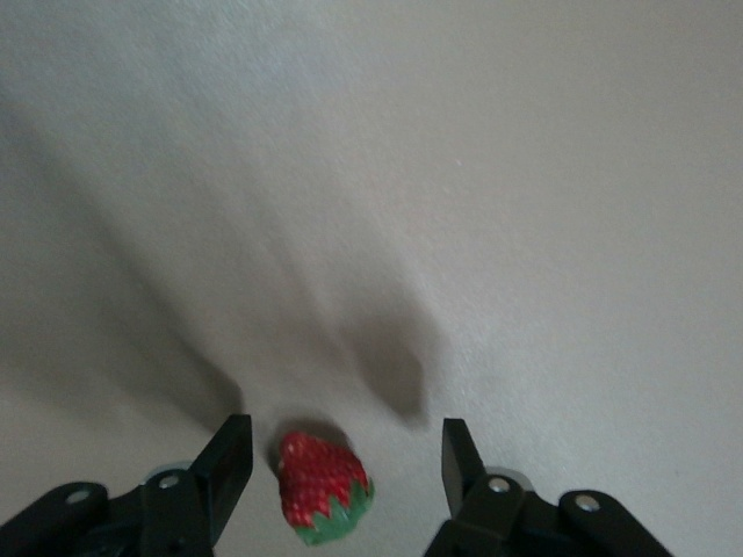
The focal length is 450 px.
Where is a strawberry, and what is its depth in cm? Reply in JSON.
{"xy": [326, 487], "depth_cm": 14.5}
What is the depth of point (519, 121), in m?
0.15
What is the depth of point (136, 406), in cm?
14.9
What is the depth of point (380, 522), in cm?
16.8
